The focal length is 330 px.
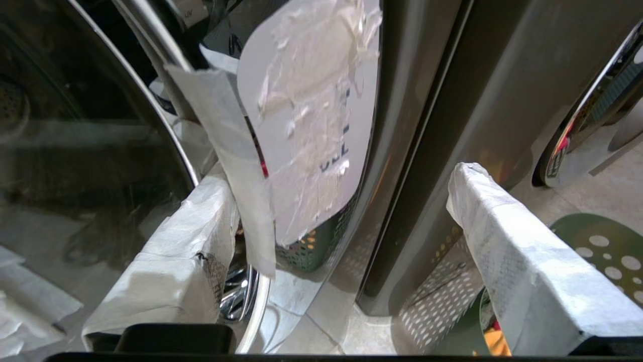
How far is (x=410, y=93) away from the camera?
199 mm

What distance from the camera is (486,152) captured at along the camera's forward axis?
263mm

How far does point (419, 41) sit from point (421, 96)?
1.51 inches

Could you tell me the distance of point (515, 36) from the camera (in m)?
0.173

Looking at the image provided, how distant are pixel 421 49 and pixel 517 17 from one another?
49 mm

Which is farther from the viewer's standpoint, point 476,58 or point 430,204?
point 430,204

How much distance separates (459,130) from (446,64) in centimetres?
5.5

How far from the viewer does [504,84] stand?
0.204 meters

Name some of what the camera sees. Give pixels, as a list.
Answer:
- torn white sticker (311,111)

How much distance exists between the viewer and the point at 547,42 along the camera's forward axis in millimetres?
192

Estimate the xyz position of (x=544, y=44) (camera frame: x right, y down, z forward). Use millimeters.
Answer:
(134, -82, 192)

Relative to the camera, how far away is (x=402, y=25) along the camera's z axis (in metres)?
0.163

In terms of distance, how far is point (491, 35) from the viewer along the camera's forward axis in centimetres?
17.4

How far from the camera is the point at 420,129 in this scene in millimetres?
232

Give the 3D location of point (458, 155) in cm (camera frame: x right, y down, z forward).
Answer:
(10.5, -2.1, 24.6)
